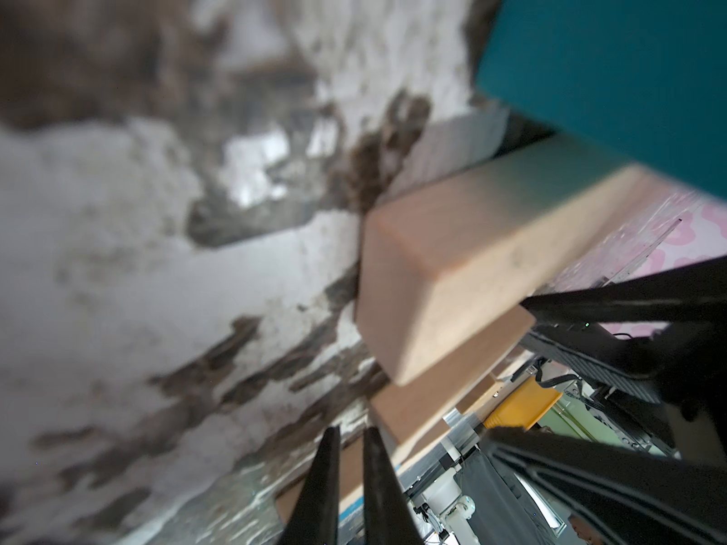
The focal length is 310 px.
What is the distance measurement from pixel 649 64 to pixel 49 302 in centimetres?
5.6

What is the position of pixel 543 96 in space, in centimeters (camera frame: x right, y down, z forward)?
(2.0, -1.8, 3.4)

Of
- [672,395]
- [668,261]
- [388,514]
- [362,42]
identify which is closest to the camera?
[362,42]

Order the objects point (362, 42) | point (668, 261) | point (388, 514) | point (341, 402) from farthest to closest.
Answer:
point (668, 261) > point (341, 402) > point (388, 514) > point (362, 42)

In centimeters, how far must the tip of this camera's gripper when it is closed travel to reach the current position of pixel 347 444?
3.3

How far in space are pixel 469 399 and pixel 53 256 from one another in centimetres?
20.5

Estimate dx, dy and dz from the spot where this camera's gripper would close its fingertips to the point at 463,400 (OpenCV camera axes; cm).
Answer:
(6.5, 2.5, 9.8)

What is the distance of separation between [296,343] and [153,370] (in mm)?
22

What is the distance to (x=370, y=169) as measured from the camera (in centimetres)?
3.9

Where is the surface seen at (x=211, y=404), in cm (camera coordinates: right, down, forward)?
(-2.6, 2.1, 5.1)

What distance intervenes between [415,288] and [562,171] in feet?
0.110

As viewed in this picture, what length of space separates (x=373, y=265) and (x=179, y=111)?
3.0 cm

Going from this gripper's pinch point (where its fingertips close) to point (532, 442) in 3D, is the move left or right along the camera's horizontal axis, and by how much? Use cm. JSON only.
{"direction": "right", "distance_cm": 5.1}

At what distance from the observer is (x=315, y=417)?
8.4cm

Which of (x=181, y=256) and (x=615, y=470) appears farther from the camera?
(x=615, y=470)

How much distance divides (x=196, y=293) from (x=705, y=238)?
0.756m

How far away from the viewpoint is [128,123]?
22 mm

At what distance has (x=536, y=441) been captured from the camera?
88mm

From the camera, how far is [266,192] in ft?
0.106

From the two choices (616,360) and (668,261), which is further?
(668,261)

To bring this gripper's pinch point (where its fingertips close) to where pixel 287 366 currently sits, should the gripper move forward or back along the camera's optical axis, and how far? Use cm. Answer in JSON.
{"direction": "back", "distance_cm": 3.8}

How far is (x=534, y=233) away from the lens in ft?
0.148

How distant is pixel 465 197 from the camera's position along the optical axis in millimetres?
45

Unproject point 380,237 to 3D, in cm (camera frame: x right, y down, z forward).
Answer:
(0.2, -0.4, 4.2)

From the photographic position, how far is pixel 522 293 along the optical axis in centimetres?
6.6

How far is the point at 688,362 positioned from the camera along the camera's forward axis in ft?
0.337

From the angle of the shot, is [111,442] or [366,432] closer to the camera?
[111,442]
